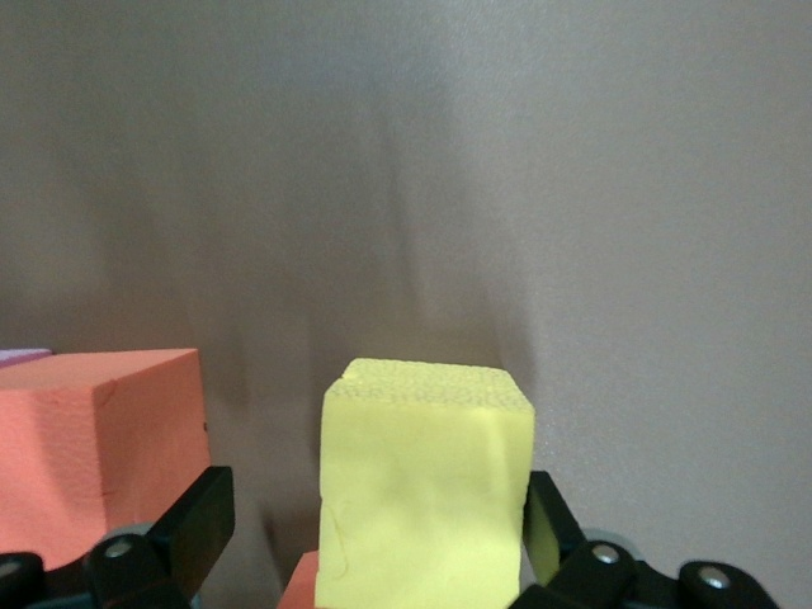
left or right from the fingertips to the orange block near (103, 430)	left
left or right from the fingertips to the yellow foam cube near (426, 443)	right
the yellow foam cube camera range	5.1 inches
